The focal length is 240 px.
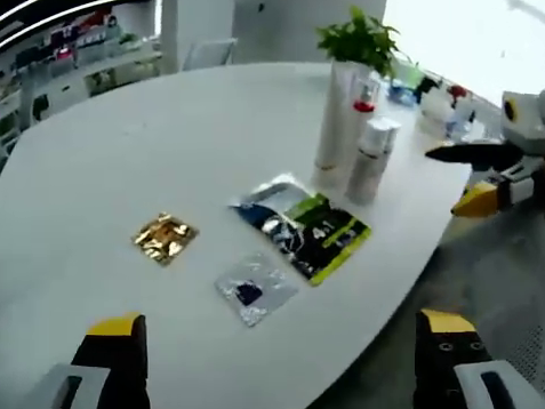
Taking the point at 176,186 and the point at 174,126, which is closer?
the point at 176,186

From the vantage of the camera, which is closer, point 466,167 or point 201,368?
point 201,368

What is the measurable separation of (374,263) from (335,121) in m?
0.187

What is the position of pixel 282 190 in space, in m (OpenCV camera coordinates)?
(0.015, -0.021, 0.352)

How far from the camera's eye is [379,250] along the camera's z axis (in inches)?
11.13

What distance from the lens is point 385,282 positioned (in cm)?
24.7

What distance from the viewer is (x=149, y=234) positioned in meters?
0.274

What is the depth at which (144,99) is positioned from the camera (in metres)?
0.662

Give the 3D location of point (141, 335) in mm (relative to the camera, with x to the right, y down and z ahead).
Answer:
(-56, 55, 81)

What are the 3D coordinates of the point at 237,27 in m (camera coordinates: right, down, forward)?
(-0.494, -2.466, 2.694)

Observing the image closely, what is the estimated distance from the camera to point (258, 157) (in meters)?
0.420

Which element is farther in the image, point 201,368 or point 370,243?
point 370,243

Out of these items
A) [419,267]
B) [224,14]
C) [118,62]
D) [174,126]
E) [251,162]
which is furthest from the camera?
[224,14]

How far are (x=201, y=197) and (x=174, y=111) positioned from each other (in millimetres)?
376

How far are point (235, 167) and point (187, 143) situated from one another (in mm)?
133

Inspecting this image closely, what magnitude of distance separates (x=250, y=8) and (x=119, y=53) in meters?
2.547

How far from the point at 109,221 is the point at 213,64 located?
4.107ft

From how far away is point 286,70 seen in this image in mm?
1091

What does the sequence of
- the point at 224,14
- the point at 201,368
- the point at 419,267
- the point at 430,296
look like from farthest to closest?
the point at 224,14
the point at 419,267
the point at 430,296
the point at 201,368

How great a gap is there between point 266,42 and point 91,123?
2787 mm

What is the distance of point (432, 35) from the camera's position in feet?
4.556

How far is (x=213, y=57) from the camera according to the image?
1.149 metres

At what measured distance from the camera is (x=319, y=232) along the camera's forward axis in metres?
0.295
